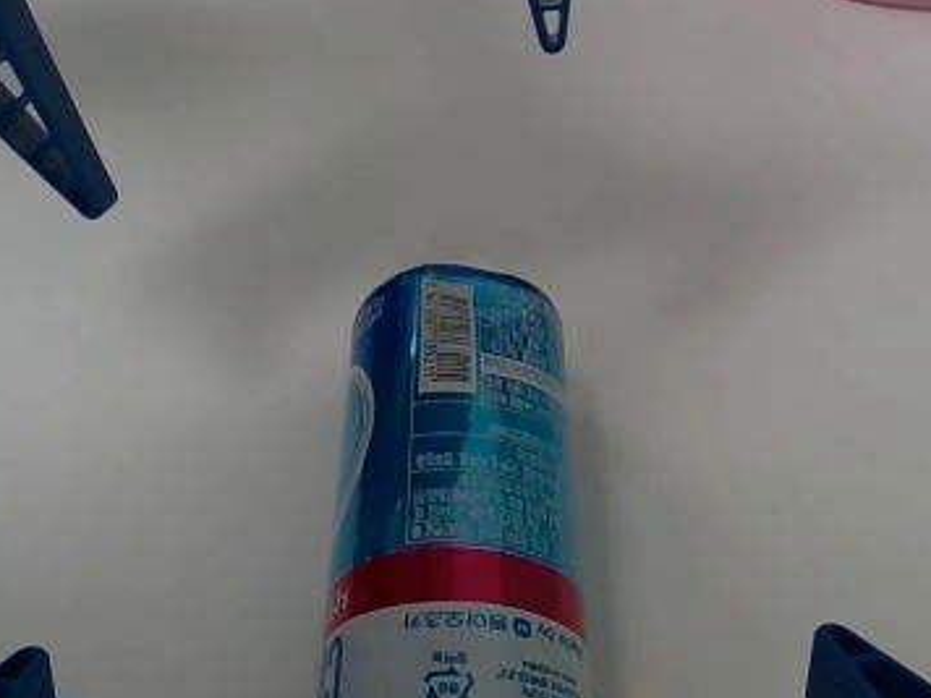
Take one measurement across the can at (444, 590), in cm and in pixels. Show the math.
Actual span ≈ 4.8 cm
Opposite edges: (330, 590), (579, 590)
Span in the image = 579 - 330 = 249 px
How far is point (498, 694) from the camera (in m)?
0.176
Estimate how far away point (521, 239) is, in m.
0.315
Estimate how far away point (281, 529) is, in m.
0.258
